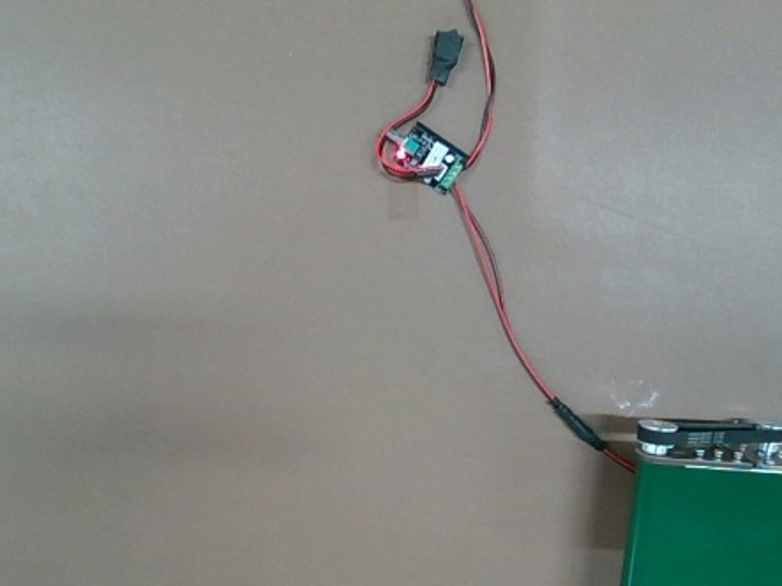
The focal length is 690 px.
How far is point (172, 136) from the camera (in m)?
0.532
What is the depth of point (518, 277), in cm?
54.8
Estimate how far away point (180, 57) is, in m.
0.522
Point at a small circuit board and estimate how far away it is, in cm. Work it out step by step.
Pixel: (426, 150)
Edges: (404, 141), (457, 176)
Span in the image = √((457 - 404)² + (176 - 141)²) = 64 px
Real span ≈ 4.8 cm
Distance from the camera = focal length · real span / span in the image = 690 · 4.8 / 64 = 51.8 cm
